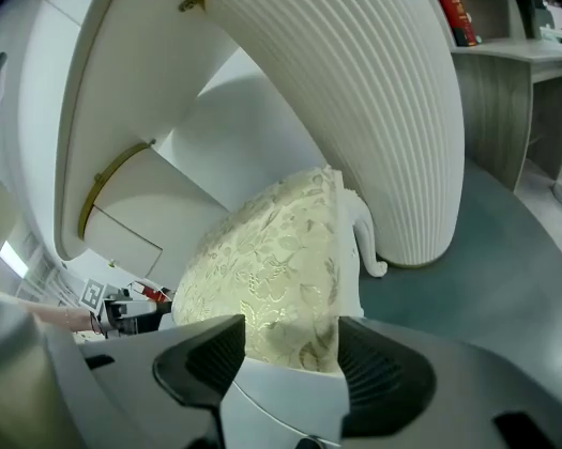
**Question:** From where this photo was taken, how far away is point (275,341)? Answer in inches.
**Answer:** 4.2 inches

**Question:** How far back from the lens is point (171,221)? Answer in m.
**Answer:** 0.405 metres

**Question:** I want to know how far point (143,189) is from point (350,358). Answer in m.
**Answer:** 0.518 metres

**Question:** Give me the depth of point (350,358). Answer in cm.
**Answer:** 6.7 centimetres

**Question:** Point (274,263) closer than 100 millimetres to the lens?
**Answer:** nope

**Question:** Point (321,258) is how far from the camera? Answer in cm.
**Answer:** 13.0 centimetres

